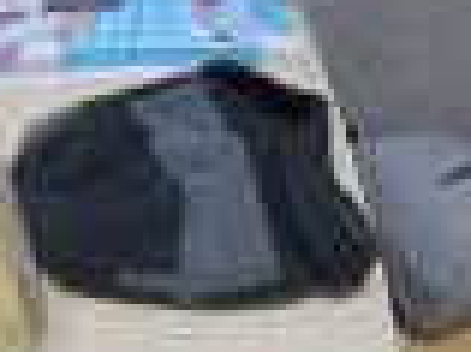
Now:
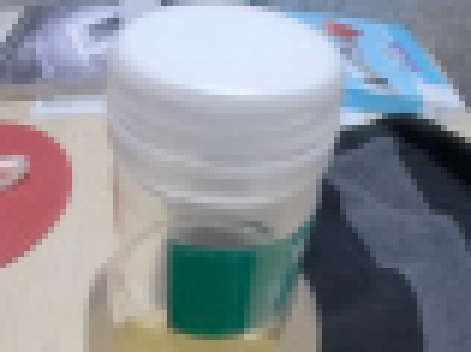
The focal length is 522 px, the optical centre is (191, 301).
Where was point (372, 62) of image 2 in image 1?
[222, 22]
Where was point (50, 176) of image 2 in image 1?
out of view
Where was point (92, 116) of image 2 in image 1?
out of view
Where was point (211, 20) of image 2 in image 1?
out of view
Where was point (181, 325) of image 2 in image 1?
out of view
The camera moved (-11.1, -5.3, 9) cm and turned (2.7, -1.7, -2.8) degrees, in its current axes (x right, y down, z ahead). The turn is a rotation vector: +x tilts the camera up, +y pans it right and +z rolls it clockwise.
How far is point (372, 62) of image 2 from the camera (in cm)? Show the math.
In image 1: (222, 22)
Lens distortion: too large to triangulate
Depth ≈ 45.4 cm
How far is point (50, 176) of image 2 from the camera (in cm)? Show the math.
In image 1: out of view, so can't triangulate
Depth ≈ 35.2 cm
